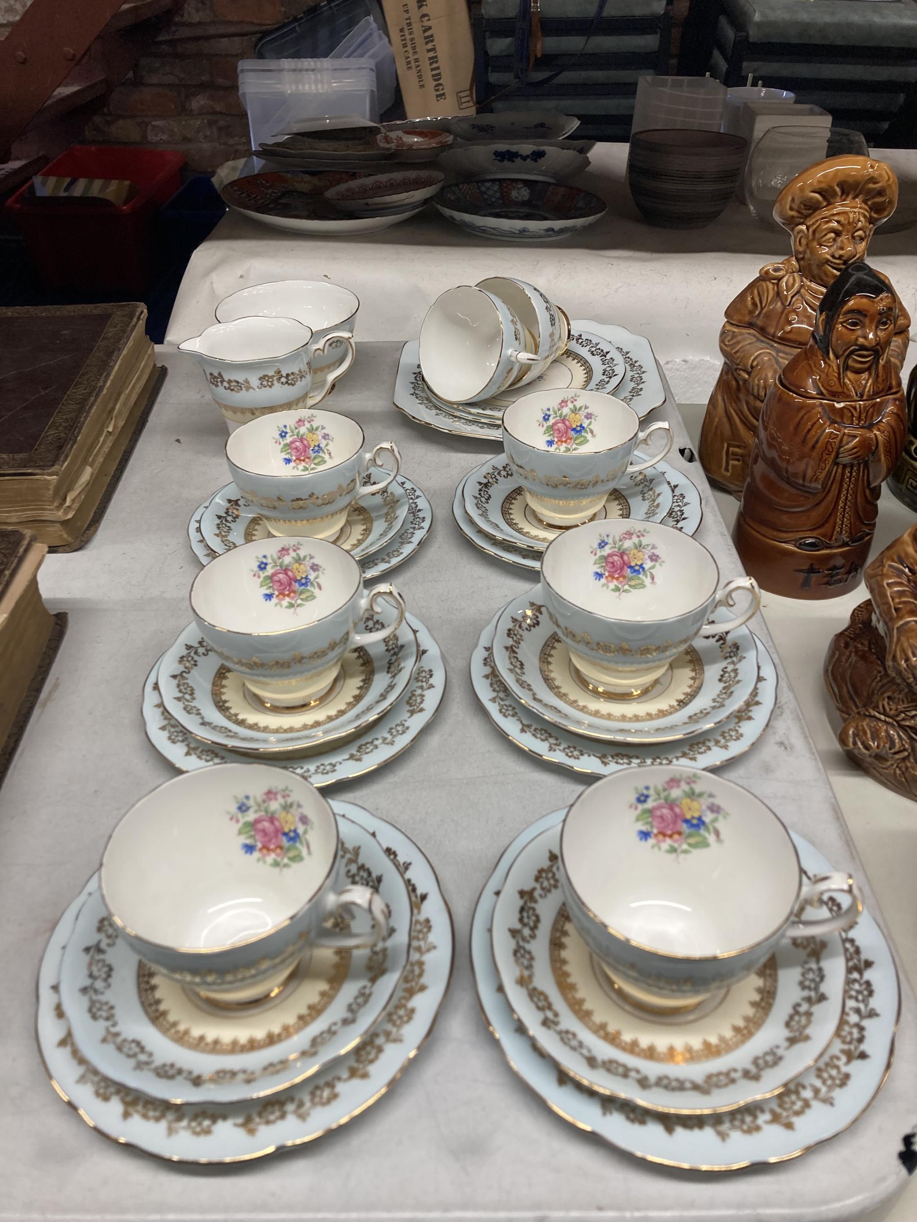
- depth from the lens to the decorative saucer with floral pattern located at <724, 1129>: 475 mm
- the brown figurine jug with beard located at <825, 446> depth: 738 mm
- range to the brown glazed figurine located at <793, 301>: 831 mm
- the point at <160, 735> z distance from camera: 611 mm
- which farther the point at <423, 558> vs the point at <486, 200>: The point at <486, 200>
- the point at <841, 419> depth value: 735 mm
